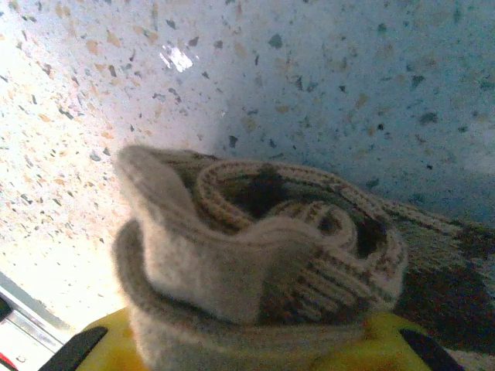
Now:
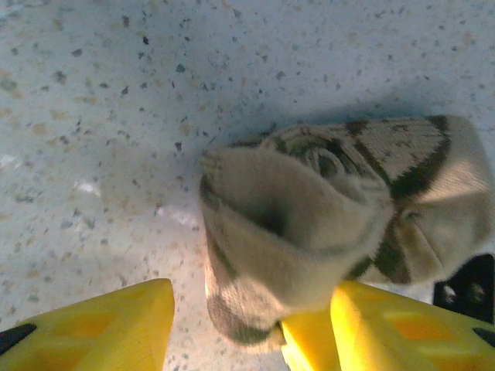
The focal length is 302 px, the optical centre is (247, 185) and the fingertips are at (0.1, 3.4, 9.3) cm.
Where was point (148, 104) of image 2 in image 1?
[215, 72]
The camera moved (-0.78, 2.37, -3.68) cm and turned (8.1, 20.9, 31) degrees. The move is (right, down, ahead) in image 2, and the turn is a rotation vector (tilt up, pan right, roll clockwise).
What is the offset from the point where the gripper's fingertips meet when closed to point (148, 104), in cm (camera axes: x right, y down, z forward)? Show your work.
Same point in image 1: (215, 72)
Lens distortion: small
With the camera's turn undone = (215, 72) rotated by (-8.1, -20.9, -31) degrees = (51, 171)
Parallax in x = 51 - 148 = -97 px
Pixels from centre = 51 - 247 = -196 px
Depth = (focal length · move right - pixels from centre · move ahead) / parallax = (302 · (-0.78) - (-196) · (-3.68)) / (-97) = (-235.56 - 721.28) / (-97) = -956.84 / (-97) = 9.9 cm
Right of the camera = (x - centre x) · depth / focal length = (148 - 247) · 9.9 / 302 = -3.2 cm
Down from the camera = (y - centre y) · depth / focal length = (104 - 185) · 9.9 / 302 = -2.7 cm
From the fingertips = (right, down, depth) - fingertips = (-3.2, -2.7, 9.9) - (0.1, 3.4, 9.3) = (-3.3, -6.1, 0.6) cm
Between the fingers? no
